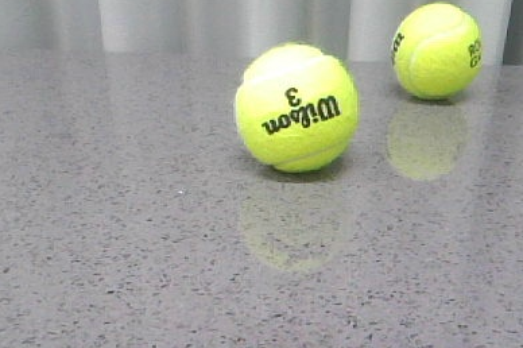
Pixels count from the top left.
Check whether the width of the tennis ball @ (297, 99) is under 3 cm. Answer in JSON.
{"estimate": false}
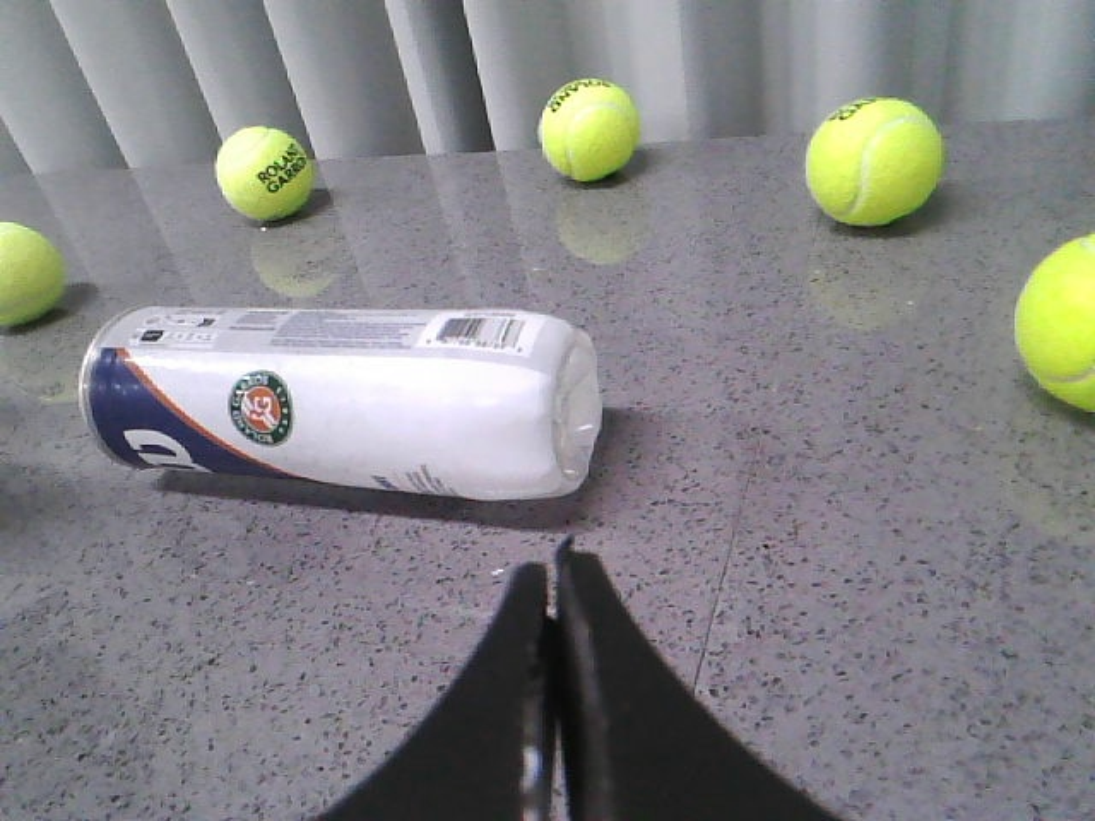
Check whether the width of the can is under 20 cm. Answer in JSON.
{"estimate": true}
